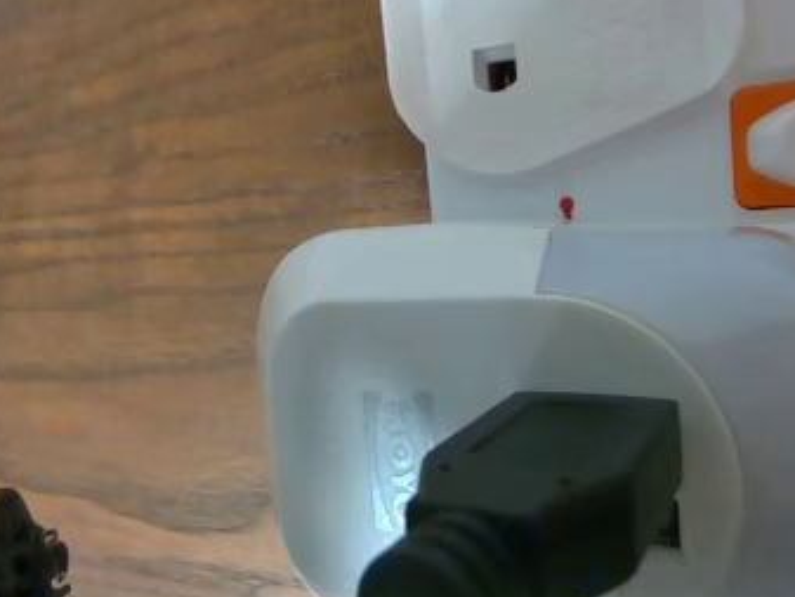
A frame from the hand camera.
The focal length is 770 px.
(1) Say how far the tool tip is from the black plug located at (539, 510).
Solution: 52mm.
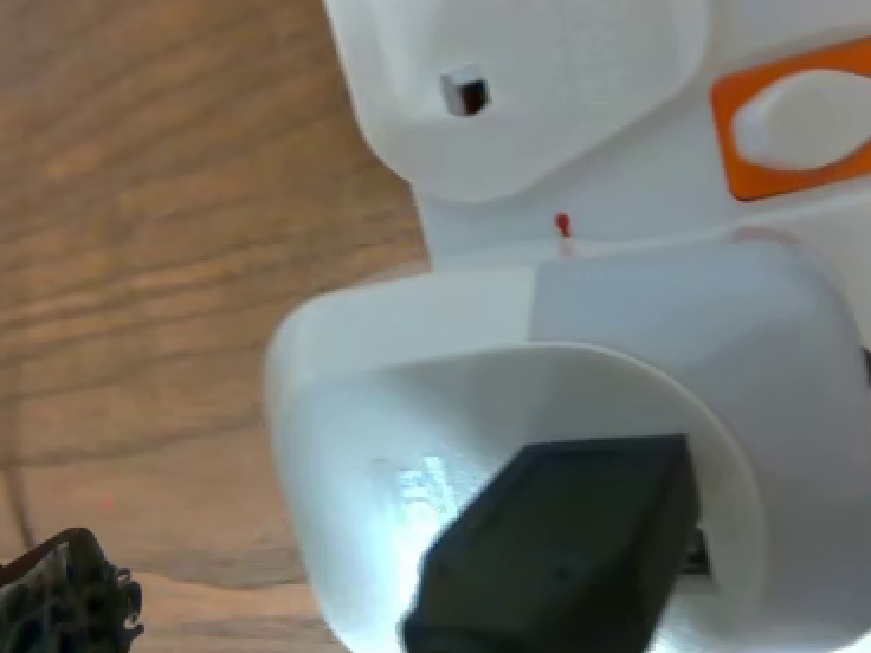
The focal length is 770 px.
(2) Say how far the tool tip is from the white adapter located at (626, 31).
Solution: 68mm.
